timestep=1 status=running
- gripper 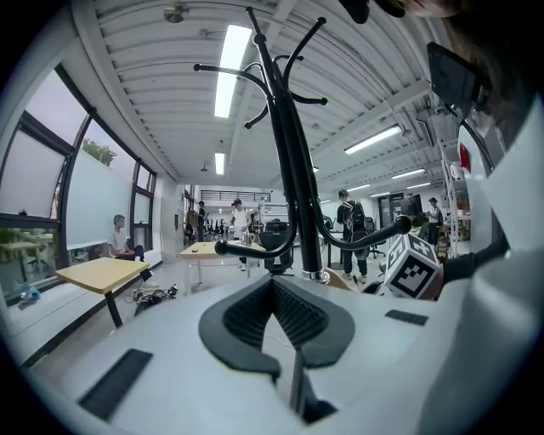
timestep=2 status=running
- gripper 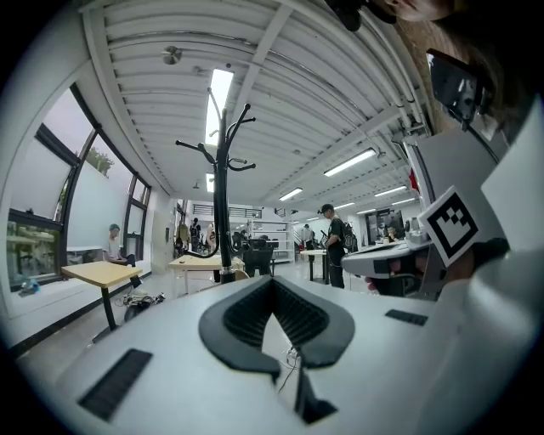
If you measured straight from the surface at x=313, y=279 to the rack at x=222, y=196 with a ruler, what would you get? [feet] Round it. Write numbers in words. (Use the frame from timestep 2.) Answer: eleven feet
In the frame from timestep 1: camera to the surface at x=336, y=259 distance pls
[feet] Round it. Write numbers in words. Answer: ten feet
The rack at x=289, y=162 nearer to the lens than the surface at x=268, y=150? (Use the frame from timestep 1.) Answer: yes
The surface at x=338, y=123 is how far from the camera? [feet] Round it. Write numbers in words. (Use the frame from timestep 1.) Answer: seven feet
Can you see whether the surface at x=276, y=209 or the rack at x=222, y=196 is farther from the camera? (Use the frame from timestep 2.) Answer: the surface at x=276, y=209
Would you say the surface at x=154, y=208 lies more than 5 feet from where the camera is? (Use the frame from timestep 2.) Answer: yes
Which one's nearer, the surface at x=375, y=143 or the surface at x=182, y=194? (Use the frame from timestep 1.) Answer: the surface at x=375, y=143
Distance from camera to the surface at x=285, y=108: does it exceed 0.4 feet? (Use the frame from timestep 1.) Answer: yes
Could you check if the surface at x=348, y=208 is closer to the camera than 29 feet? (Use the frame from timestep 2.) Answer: yes
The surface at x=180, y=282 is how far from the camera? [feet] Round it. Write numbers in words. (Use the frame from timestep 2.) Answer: eight feet
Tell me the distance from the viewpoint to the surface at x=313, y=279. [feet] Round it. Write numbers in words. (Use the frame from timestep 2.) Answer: ten feet
